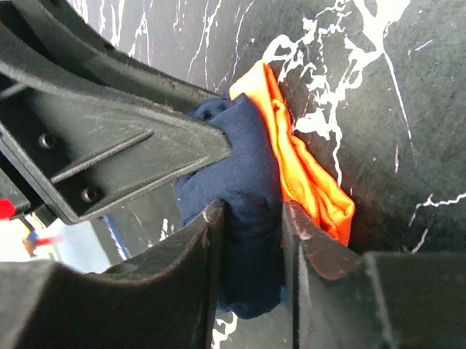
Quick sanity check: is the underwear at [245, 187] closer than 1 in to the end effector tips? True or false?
True

